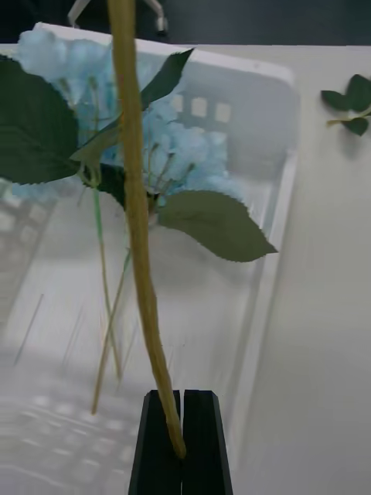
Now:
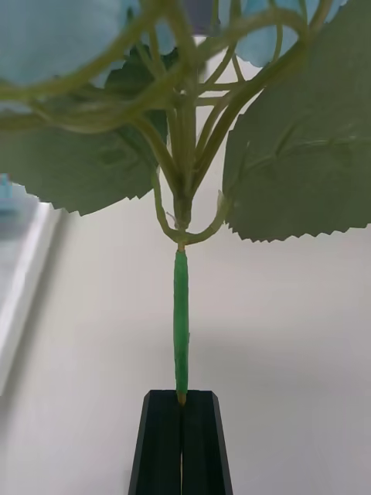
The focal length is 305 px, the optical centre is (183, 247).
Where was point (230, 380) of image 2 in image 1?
out of view
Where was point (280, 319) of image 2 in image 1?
out of view
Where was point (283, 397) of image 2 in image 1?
out of view
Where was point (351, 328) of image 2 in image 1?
out of view
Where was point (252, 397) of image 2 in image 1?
out of view
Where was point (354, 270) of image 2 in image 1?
out of view
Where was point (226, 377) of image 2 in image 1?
out of view
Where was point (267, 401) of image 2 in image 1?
out of view
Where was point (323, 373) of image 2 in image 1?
out of view
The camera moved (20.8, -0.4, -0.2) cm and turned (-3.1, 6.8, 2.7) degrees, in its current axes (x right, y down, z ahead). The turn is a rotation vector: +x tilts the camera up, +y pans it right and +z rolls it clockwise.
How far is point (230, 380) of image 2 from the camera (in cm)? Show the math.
Match in image 1: out of view, so can't triangulate
Depth by eye ≈ 32.4 cm
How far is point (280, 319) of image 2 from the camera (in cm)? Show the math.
Match in image 1: out of view, so can't triangulate
Depth by eye ≈ 34.1 cm
